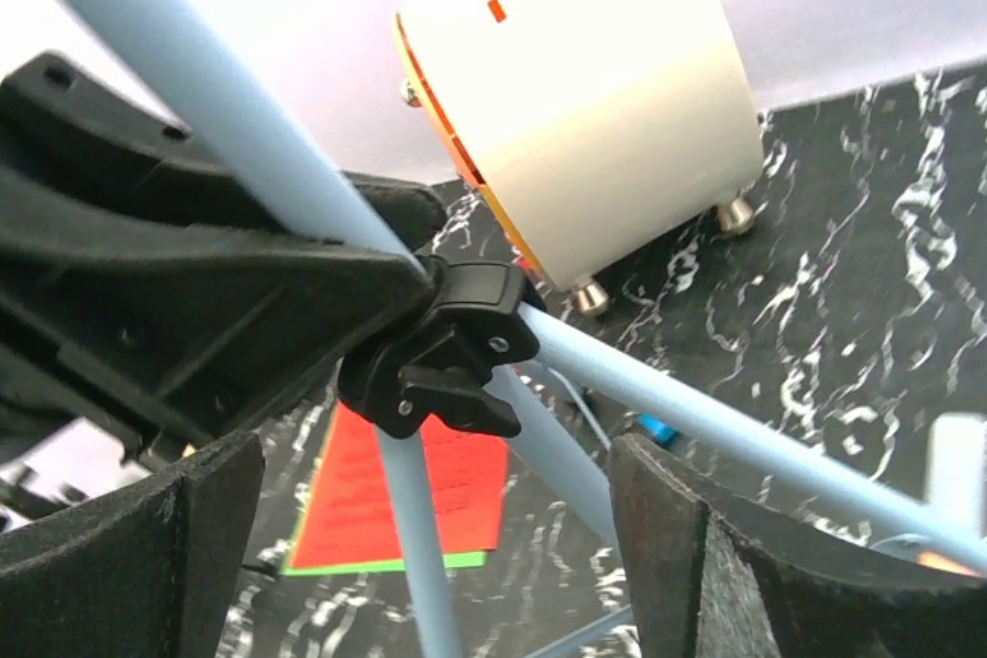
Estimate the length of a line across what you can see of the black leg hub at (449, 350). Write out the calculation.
True size ≈ 4.5 cm
Opposite edges: (361, 342), (528, 358)
Apparent size = √((528 − 361)² + (358 − 342)²) = 168 px
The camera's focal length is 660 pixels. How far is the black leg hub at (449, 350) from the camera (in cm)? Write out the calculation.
Depth = focal length × true size / apparent size = 660 × 4.5 / 168 = 17.7 cm
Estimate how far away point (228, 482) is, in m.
0.127
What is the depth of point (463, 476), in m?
0.523
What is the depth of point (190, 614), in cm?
10.9
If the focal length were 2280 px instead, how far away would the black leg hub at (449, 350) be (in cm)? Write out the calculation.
Depth = focal length × true size / apparent size = 2280 × 4.5 / 168 = 61.1 cm
